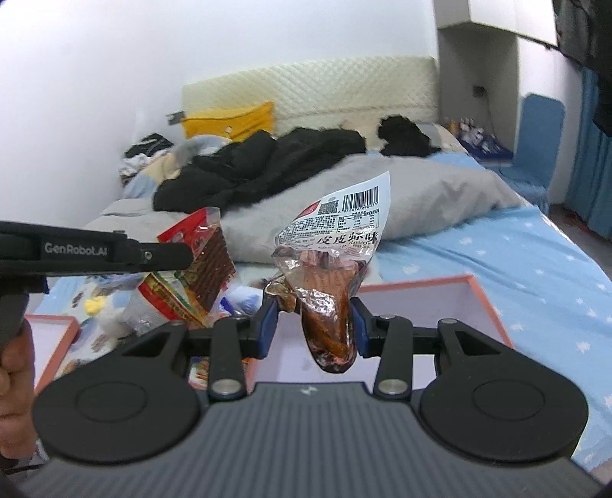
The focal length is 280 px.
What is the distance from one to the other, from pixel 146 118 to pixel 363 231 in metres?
2.373

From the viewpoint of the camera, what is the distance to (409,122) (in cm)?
139.8

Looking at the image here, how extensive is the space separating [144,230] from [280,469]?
2.917 ft

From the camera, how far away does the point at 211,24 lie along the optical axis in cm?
152.4

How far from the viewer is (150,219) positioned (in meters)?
0.808

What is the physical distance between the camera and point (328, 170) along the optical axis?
0.885 m

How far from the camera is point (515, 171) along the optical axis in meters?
1.394

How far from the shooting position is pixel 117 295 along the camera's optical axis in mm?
496

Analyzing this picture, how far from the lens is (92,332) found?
20.41 inches

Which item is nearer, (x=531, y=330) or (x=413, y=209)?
(x=531, y=330)

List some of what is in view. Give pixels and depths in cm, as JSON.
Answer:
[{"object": "bed", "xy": [536, 249], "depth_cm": 59.1}, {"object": "grey blanket", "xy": [421, 192], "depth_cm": 68.5}]

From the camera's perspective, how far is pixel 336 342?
0.128 metres

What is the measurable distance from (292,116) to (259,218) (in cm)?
131.2

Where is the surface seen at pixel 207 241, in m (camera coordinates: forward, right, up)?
(0.199, -0.075, -0.003)

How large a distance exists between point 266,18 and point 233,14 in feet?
0.797

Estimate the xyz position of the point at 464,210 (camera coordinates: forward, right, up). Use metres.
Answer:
(0.715, 0.435, 0.076)

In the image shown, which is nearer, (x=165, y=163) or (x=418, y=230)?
(x=418, y=230)

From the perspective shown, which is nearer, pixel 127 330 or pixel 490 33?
pixel 127 330
